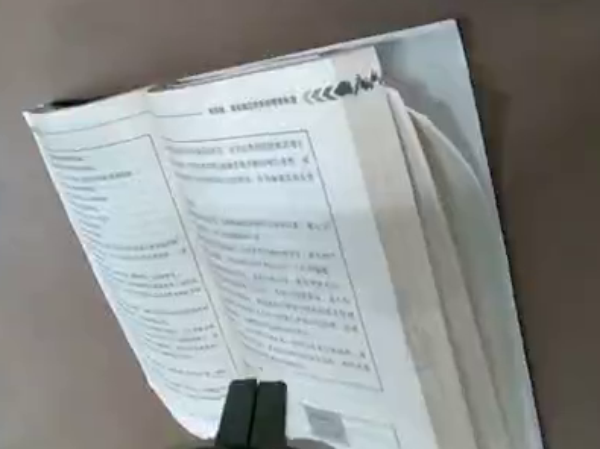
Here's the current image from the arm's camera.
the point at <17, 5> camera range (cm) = 39
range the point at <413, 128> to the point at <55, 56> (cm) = 28
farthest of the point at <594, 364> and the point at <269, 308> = point at <269, 308>
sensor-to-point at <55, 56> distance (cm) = 39
